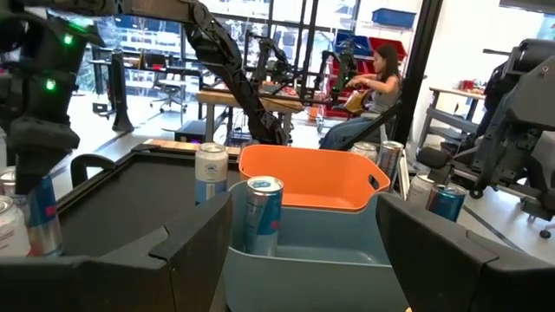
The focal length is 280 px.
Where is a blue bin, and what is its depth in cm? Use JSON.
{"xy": [386, 16], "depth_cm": 464.8}
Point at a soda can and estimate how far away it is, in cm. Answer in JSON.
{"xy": [264, 186], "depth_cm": 39.8}
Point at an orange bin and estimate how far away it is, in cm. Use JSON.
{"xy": [324, 176], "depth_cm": 66.1}
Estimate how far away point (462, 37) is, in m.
3.851
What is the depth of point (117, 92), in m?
3.496
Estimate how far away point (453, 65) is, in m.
3.929
